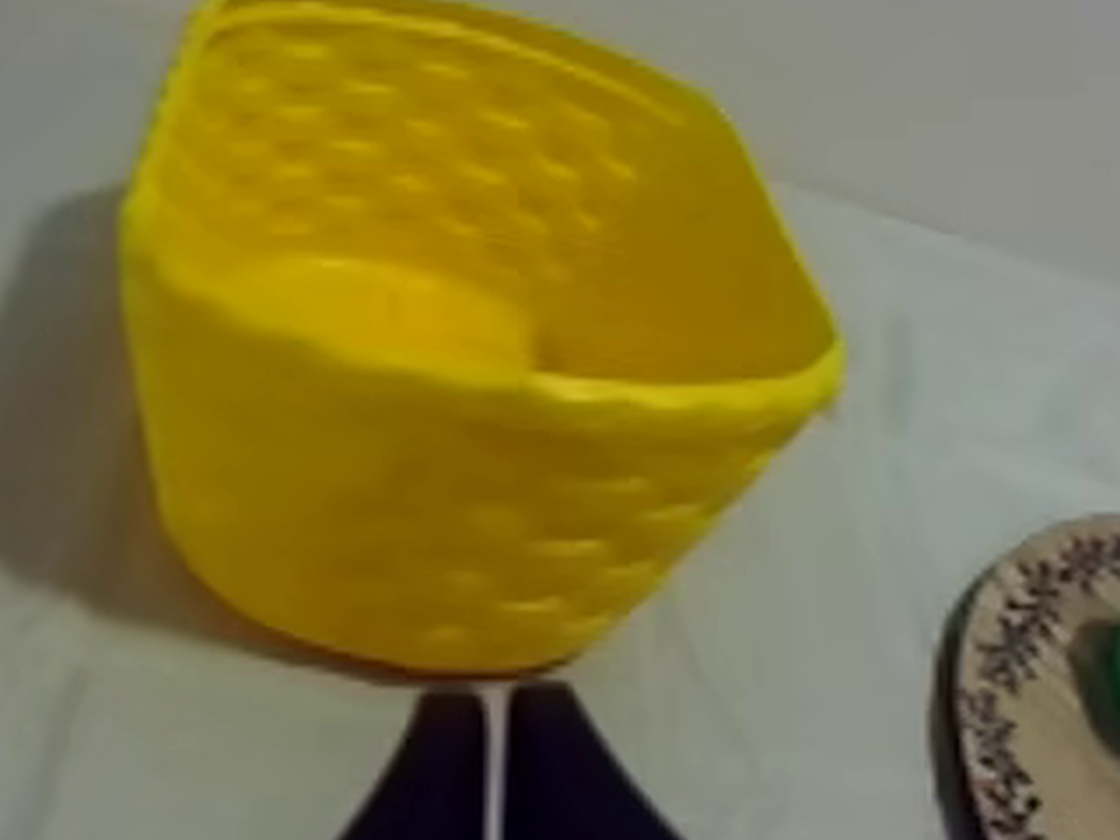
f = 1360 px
<question>Which of the image's two halves, right or left, should you print if you want the part of the yellow basket seen at (369, 449) out of the print?
(a) left
(b) right</question>
<answer>b</answer>
<question>To slide the yellow basket seen at (369, 449) to the horizontal centre of the photo, which way should it move, right or left?
(a) left
(b) right</question>
<answer>b</answer>
